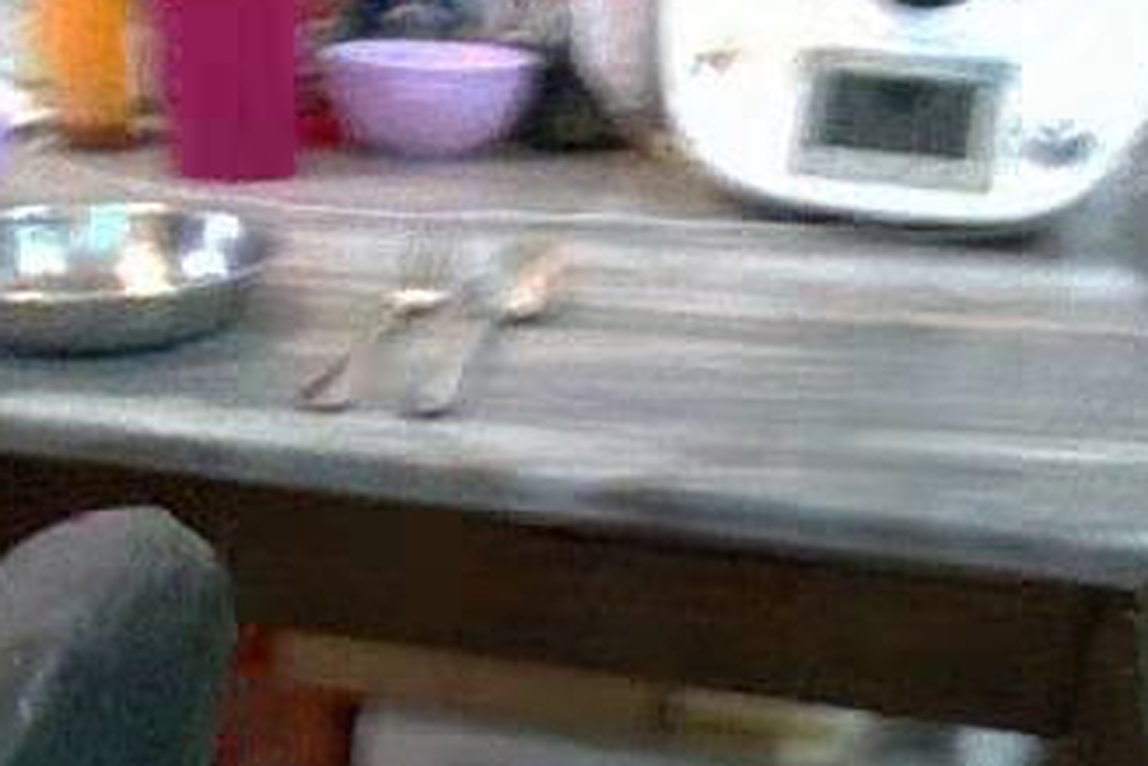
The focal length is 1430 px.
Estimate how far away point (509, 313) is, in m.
0.61
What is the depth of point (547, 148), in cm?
95.9
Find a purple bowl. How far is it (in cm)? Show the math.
Position in the image: (407, 96)
Endpoints: (330, 97), (530, 97)
Size in pixels = 530 − 330 = 200 px
Actual size ≈ 13.0 cm
Distance = focal length × actual size ÷ size in pixels = 1430 × 13.0 ÷ 200 = 93.0 cm
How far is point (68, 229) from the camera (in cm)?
61.7
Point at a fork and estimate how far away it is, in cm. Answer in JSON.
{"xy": [421, 288], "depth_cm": 64.7}
